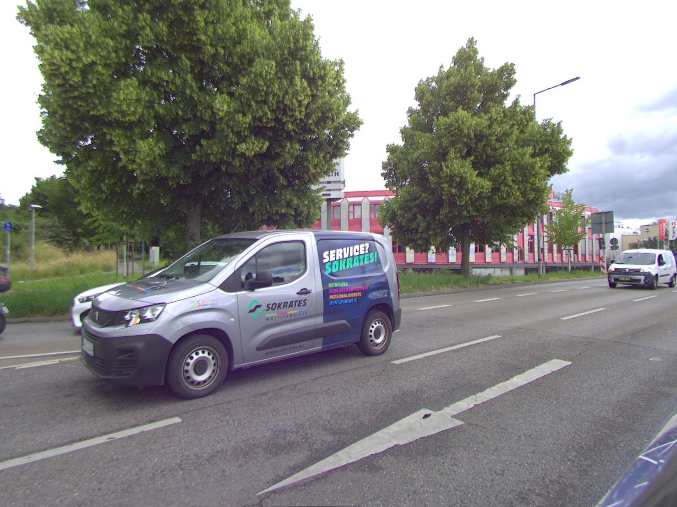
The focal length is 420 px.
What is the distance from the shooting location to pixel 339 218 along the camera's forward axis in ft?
140

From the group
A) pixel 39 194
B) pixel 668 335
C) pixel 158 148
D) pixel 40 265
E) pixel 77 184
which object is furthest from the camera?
pixel 39 194

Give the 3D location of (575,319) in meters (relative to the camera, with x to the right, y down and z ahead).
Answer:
(5.17, 1.38, 9.50)

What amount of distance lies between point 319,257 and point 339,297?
23.2 inches

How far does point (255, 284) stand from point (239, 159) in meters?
6.73

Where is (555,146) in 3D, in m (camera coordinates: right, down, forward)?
(10.73, -5.13, 21.44)

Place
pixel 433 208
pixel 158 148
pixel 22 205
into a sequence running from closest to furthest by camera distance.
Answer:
pixel 158 148 → pixel 433 208 → pixel 22 205

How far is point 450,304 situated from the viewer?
11847 mm

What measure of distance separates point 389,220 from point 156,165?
1346 centimetres

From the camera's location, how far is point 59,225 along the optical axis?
3446 centimetres

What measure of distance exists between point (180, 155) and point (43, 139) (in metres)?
4.76

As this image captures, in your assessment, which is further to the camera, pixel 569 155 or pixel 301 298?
pixel 569 155

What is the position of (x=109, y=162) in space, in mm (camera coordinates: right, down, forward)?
(-6555, -2498, 11668)

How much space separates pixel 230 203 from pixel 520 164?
1342 cm

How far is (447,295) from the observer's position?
15307mm

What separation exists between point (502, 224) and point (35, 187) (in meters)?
47.0

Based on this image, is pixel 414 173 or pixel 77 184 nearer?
pixel 77 184

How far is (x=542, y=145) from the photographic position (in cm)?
2135

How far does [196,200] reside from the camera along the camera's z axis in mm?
13439

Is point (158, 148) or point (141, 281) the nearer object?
point (141, 281)

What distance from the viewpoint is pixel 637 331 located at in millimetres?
8158

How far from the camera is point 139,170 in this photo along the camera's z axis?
34.2 feet

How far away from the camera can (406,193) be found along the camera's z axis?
825 inches
